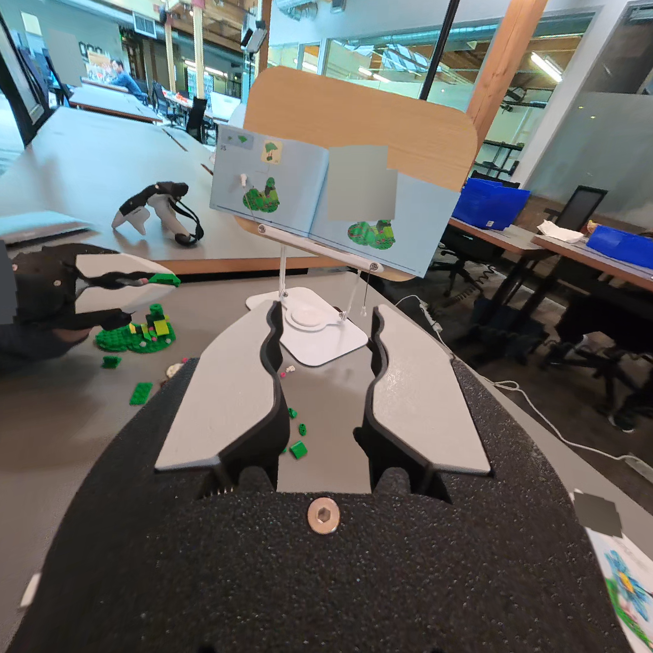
The additional distance from the camera to the surface at (108, 18), beyond the surface at (134, 135), is 298.6cm.
The camera sees the surface at (340, 606) at a depth of 4.0cm.
Of the surface at (208, 426) and the surface at (526, 620), the more remote from the camera is the surface at (208, 426).
The surface at (316, 245) is at a depth of 42.5cm.
The Euclidean distance from the surface at (526, 620) to the surface at (325, 96) measures 50.6cm.
